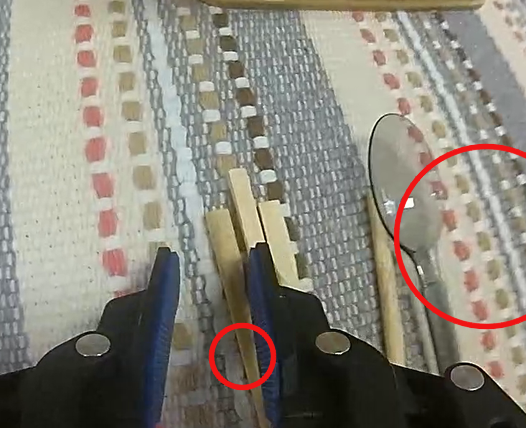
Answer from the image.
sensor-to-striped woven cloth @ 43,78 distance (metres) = 0.139
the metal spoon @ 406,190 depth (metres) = 0.162
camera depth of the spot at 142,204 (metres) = 0.135
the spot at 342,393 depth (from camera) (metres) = 0.070
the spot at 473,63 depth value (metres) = 0.204
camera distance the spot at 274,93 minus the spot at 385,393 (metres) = 0.094
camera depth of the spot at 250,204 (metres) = 0.142
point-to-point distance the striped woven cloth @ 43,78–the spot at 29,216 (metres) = 0.053
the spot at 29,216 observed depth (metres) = 0.123
